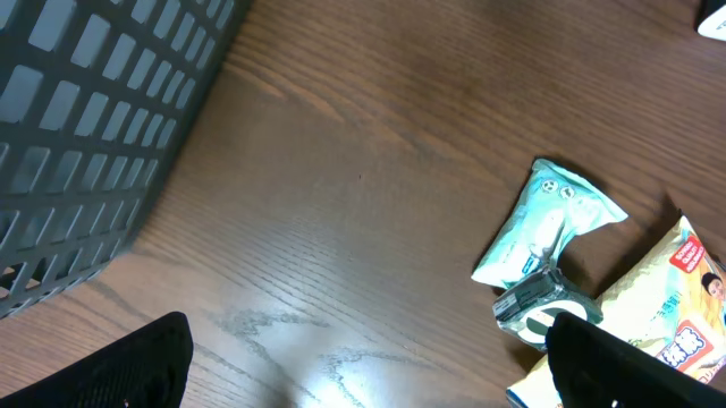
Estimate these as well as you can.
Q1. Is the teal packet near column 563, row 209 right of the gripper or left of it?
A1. Right.

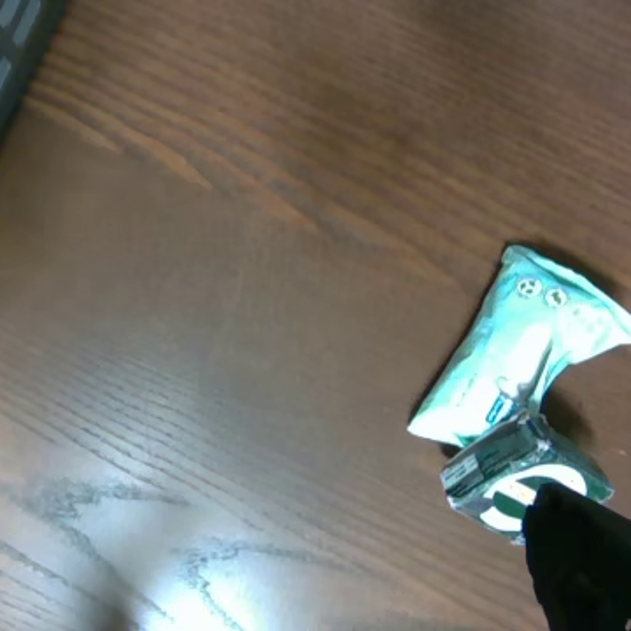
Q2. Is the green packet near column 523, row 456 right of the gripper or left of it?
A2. Right.

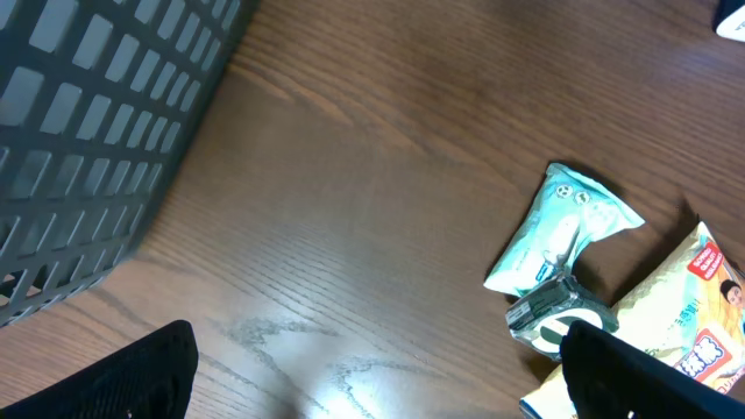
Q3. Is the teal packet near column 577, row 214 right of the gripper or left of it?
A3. Right.

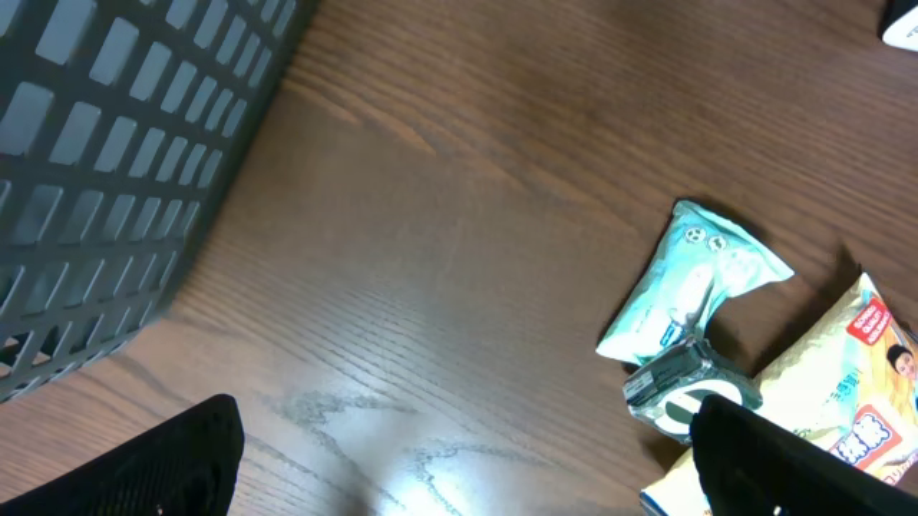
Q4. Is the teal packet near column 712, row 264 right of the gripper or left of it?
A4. Right.

